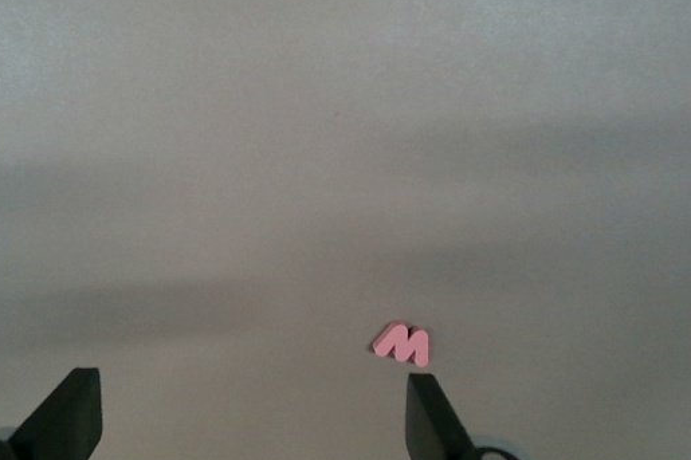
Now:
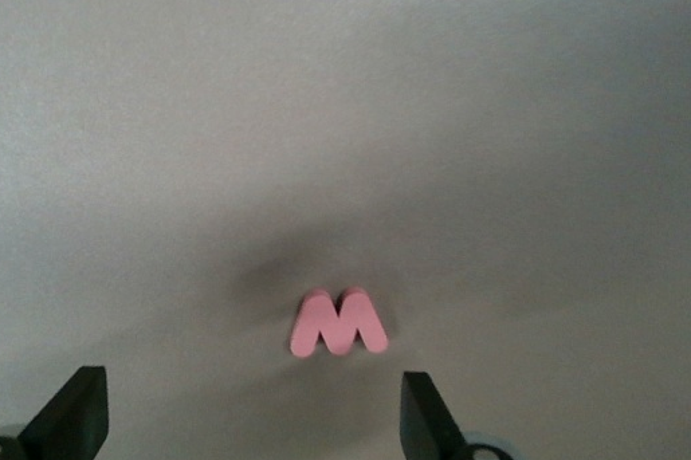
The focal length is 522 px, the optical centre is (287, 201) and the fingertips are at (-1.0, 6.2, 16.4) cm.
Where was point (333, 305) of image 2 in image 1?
[407, 332]
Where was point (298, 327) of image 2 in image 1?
[381, 338]
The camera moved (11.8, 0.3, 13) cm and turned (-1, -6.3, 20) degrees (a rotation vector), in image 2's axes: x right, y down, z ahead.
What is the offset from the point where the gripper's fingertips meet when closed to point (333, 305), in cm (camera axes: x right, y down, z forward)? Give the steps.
Match in image 1: (407, 332)
Lens distortion: small
Corrected for the turn = (407, 332) rotated by (1, 6.3, -20) degrees = (505, 267)
Disparity in x = 505 − 333 = 172 px
Pixels from centre = 505 − 287 = 218 px
Depth = (focal length × move right − pixels from centre × move ahead) / disparity = (522 × 11.8 − 218 × 13) / 172 = (6159.6 − 2834) / 172 = 3325.6 / 172 = 19.3 cm
Right of the camera = (x − centre x) × depth / focal length = (333 − 287) × 19.3 / 522 = 1.7 cm
Down from the camera = (y − centre y) × depth / focal length = (305 − 201) × 19.3 / 522 = 3.8 cm
Offset = (right, down, depth) − fingertips = (1.7, 3.8, 19.3) − (-1.0, 6.2, 16.4) = (2.7, -2.4, 2.9) cm
Would the fingertips close on that exact spot? no
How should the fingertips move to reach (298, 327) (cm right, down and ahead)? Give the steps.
Match in image 1: (381, 338)
Lens distortion: small
Corrected for the turn = (381, 338) rotated by (1, 6.3, -20) degrees = (481, 281)
Disparity in x = 481 − 298 = 183 px
Pixels from centre = 481 − 287 = 194 px
Depth = (focal length × move right − pixels from centre × move ahead) / disparity = (522 × 11.8 − 194 × 13) / 183 = (6159.6 − 2522) / 183 = 3637.6 / 183 = 19.9 cm
Right of the camera = (x − centre x) × depth / focal length = (298 − 287) × 19.9 / 522 = 0.4 cm
Down from the camera = (y − centre y) × depth / focal length = (327 − 201) × 19.9 / 522 = 4.8 cm
Offset = (right, down, depth) − fingertips = (0.4, 4.8, 19.9) − (-1.0, 6.2, 16.4) = (1.4, -1.4, 3.5) cm
Would the fingertips close on that exact spot? no
